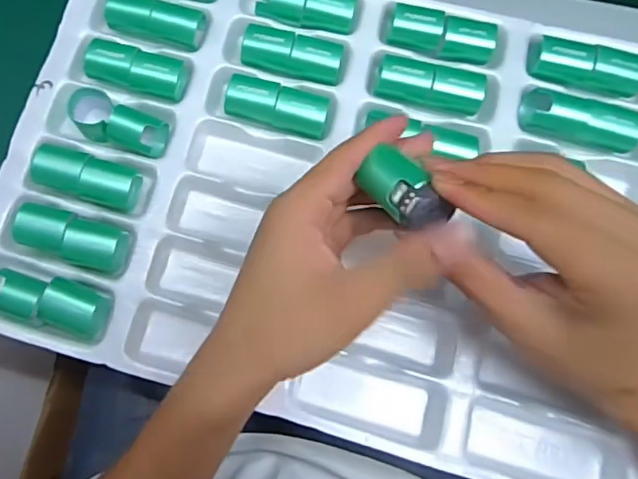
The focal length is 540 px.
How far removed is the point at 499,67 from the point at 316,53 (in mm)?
134

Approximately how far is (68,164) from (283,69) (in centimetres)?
16.6

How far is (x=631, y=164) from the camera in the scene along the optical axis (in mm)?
405

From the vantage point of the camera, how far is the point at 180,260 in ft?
1.184

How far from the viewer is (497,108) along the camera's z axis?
0.396 m

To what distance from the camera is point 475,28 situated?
396 mm

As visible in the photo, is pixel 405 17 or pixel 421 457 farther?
pixel 405 17

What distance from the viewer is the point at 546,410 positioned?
35.9 cm

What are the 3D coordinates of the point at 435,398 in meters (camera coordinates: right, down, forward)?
(0.068, 0.096, 0.361)

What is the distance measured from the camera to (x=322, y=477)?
0.444 m

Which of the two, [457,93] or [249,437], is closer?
[457,93]

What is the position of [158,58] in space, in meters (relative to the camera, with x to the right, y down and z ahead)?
(-0.115, -0.129, 0.359)

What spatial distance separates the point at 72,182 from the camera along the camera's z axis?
33.9 cm

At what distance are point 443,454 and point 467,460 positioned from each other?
0.014 metres

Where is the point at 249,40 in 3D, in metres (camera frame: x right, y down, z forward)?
(-0.050, -0.143, 0.371)

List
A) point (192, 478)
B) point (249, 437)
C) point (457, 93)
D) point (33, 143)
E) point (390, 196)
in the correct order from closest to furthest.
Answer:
1. point (390, 196)
2. point (192, 478)
3. point (33, 143)
4. point (457, 93)
5. point (249, 437)

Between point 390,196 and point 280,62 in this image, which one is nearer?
point 390,196

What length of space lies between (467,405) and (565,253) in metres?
0.148

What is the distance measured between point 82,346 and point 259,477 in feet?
0.588

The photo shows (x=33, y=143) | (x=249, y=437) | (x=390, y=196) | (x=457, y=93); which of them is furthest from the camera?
(x=249, y=437)

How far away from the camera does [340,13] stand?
0.386m

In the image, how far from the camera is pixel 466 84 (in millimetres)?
385

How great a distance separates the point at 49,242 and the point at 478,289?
0.255m
